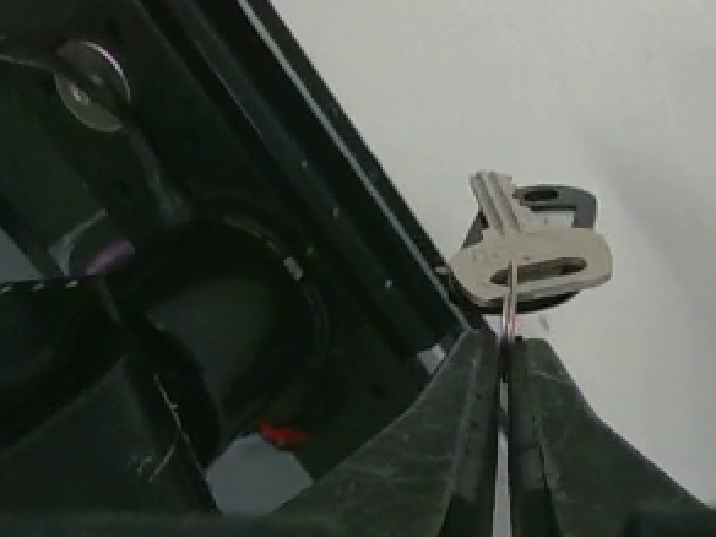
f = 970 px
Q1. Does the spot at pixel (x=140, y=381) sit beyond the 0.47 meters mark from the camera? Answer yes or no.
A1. no

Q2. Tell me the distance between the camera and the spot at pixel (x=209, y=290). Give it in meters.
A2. 0.280

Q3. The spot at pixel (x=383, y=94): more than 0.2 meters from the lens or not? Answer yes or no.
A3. yes

